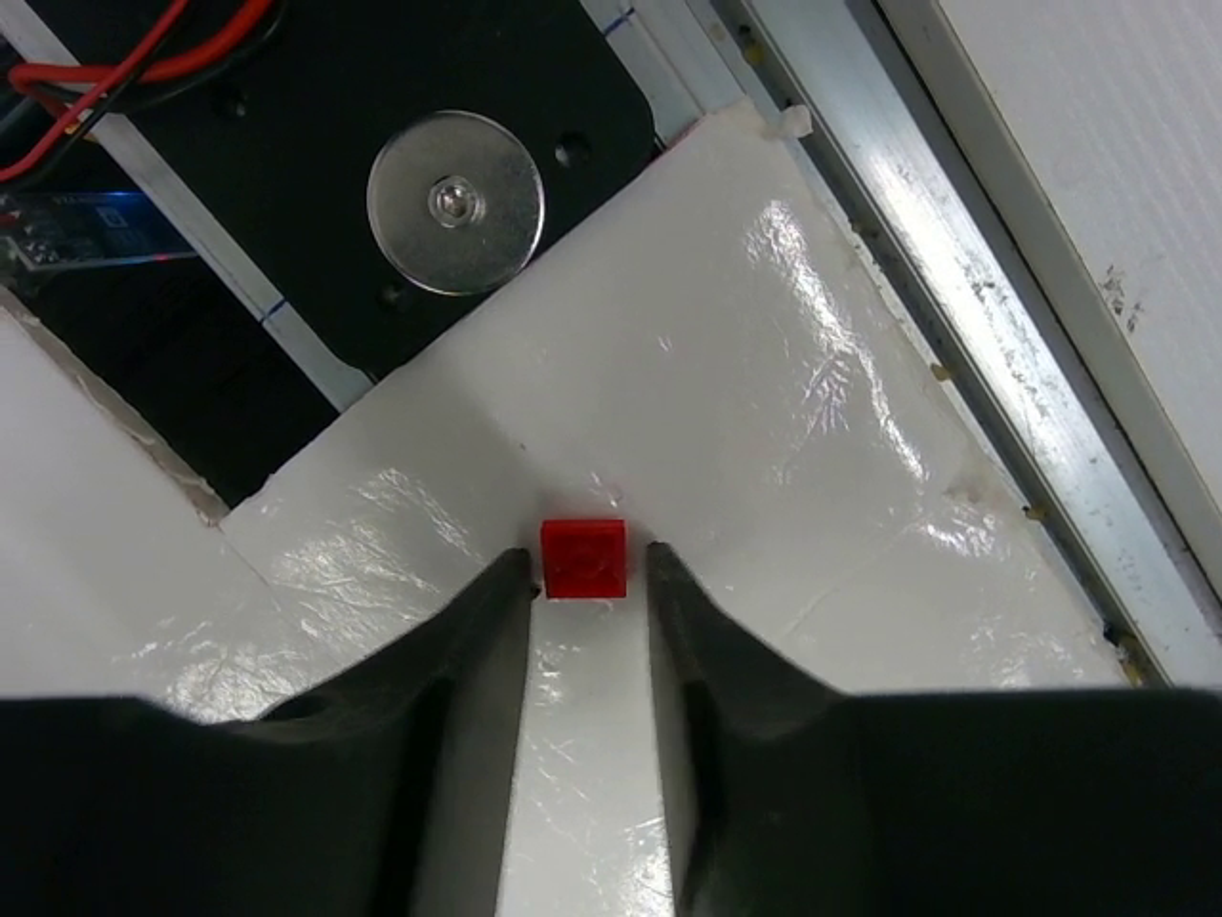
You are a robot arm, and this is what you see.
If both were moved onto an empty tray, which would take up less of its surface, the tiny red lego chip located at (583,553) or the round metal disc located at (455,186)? The tiny red lego chip
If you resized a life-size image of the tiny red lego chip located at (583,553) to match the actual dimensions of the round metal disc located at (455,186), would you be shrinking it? No
